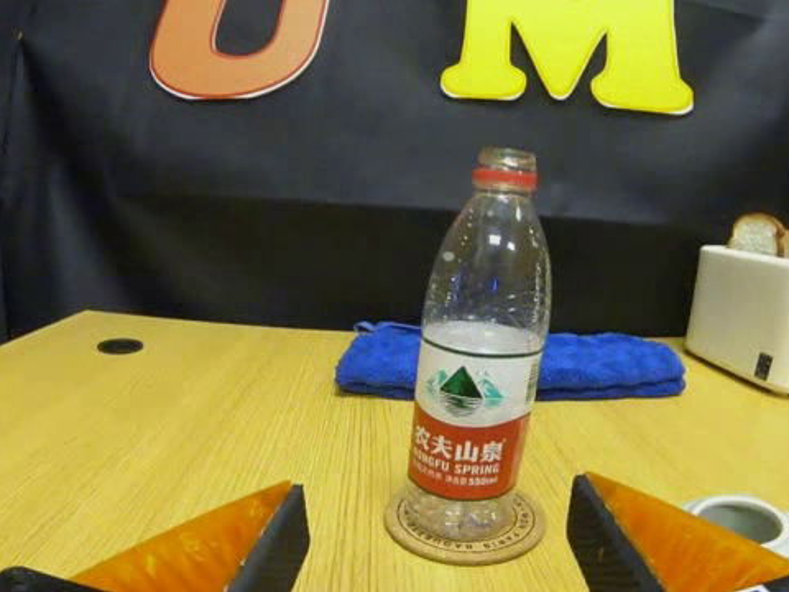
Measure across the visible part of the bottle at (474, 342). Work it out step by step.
Physical span ≈ 5.3 cm
Edges: (422, 337), (541, 350)
Span in pixels = √((541 - 422)² + (350 - 337)²) = 120 px
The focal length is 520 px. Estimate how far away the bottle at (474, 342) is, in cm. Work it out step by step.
Depth = focal length × physical span / span in pixels = 520 × 5.3 / 120 = 23.0 cm
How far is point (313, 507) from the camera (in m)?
0.254
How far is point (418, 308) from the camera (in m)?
0.624
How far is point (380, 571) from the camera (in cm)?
20.3
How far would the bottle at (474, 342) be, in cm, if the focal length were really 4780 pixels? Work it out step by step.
Depth = focal length × physical span / span in pixels = 4780 × 5.3 / 120 = 211.1 cm
